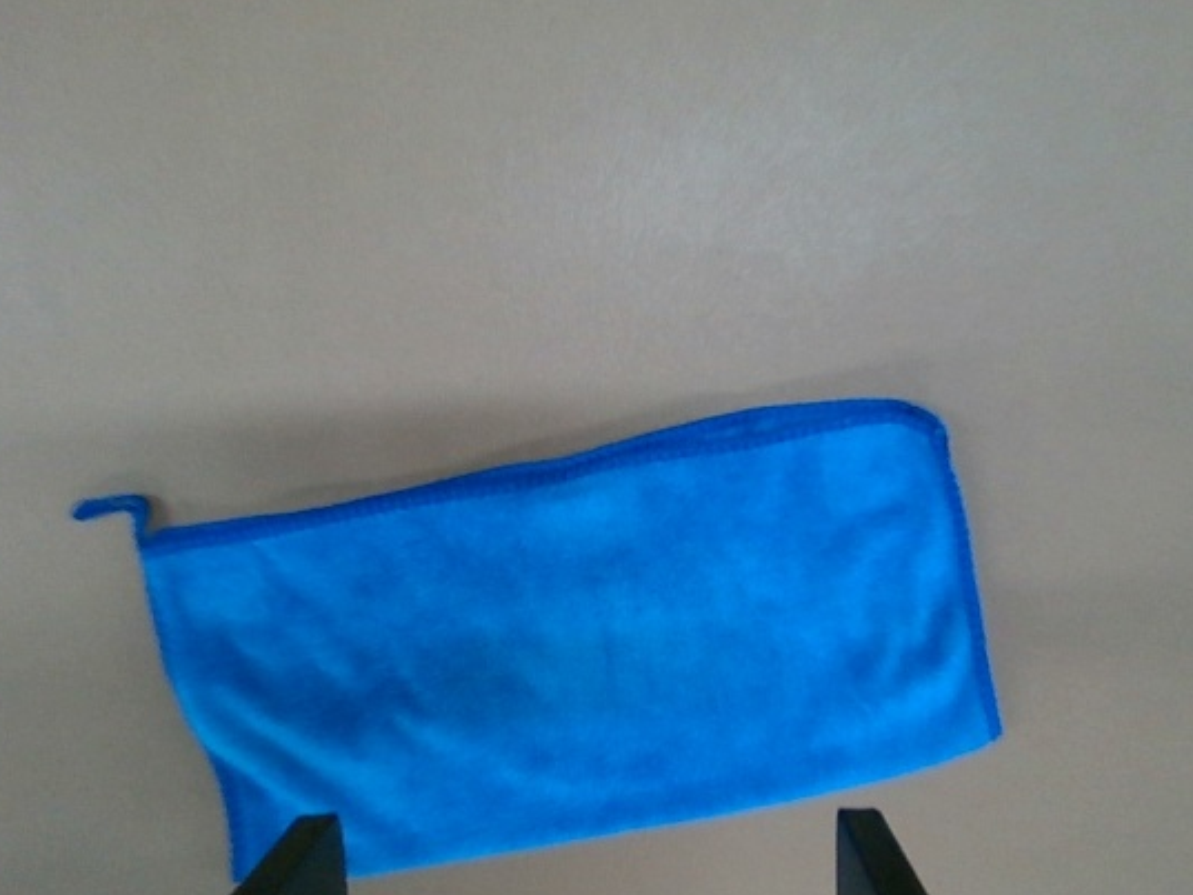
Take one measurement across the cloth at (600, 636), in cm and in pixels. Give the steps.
Real span ~ 29.0 cm
Edges: (177, 694), (973, 585)
Apparent span = sqrt((973 - 177)**2 + (694 - 585)**2) = 803 px
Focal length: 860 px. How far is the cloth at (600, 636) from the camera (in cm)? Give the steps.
Distance from the camera = focal length * real span / apparent span = 860 * 29.0 / 803 = 31.1 cm
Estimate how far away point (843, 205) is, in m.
0.28
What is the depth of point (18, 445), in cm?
28.7
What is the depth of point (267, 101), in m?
0.27
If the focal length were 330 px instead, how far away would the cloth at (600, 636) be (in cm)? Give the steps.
Distance from the camera = focal length * real span / apparent span = 330 * 29.0 / 803 = 11.9 cm
